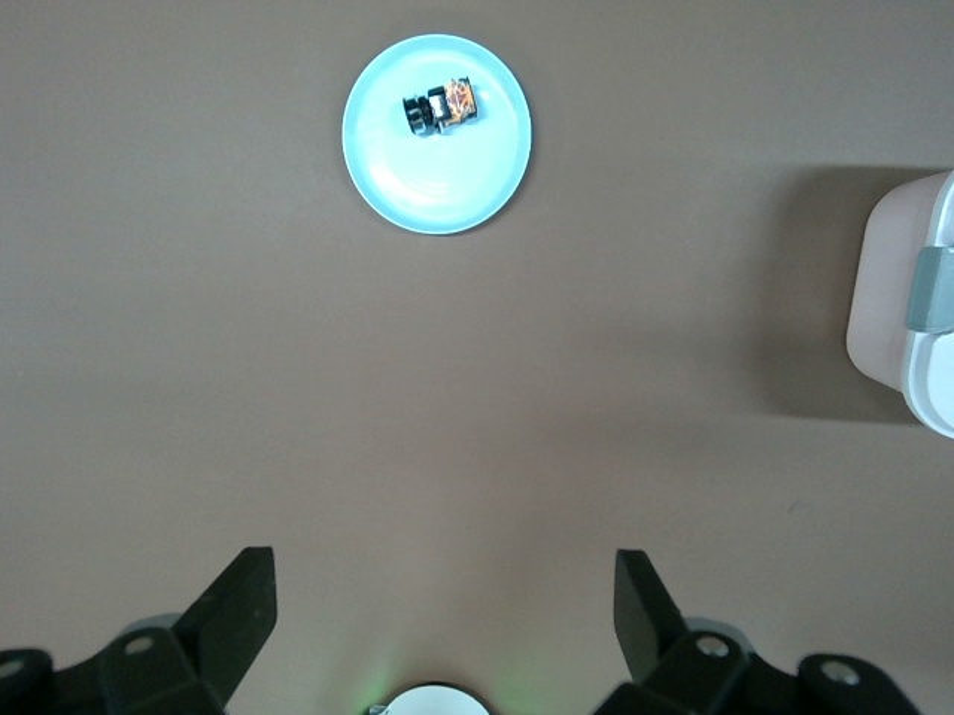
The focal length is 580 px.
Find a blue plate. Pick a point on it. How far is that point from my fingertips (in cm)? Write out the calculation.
Where the fingertips would meet: at (445, 582), depth ≈ 16.4 cm
Blue plate: at (444, 182), depth ≈ 58.1 cm
Forward = object depth − fingertip depth = 58.1 − 16.4 = 41.7 cm
Right of the fingertips ≈ -2.7 cm
Down from the fingertips ≈ -24.5 cm
Total distance = √(forward² + right² + down²) = √(41.7² + (-2.7)² + (-24.5)²) = 48.4 cm
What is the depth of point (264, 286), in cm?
61.5
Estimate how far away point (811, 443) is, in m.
0.619
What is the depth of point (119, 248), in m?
0.614
